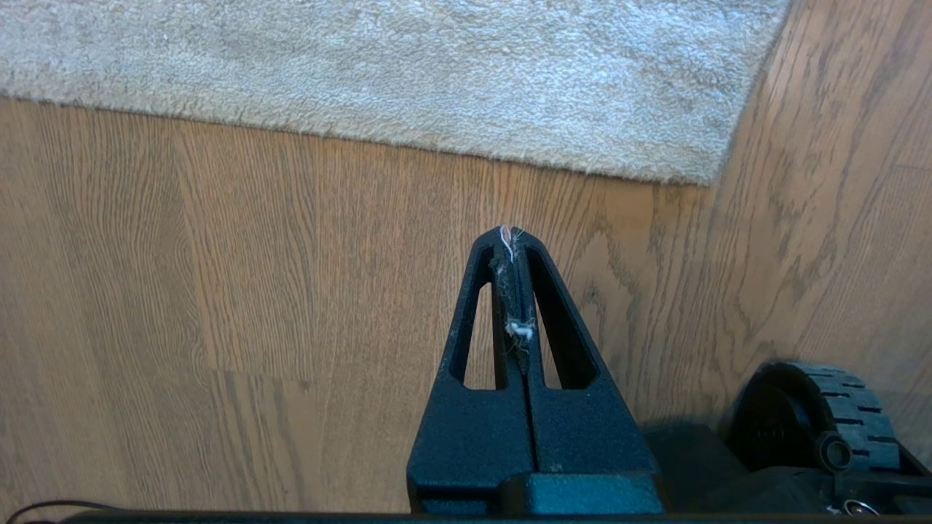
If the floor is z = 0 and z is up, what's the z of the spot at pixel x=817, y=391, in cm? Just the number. 8.5
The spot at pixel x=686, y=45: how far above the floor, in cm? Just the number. 1.7
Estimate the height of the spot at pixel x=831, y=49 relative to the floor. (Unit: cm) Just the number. 0.0
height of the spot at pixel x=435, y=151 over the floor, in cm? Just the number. 0.0
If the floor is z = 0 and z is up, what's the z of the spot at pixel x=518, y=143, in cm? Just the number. 2.1
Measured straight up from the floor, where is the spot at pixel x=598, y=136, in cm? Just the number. 2.4
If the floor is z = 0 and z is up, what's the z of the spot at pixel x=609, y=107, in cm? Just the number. 2.1
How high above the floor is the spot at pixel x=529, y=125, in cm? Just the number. 2.0
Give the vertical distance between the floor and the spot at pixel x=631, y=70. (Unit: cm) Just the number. 1.8
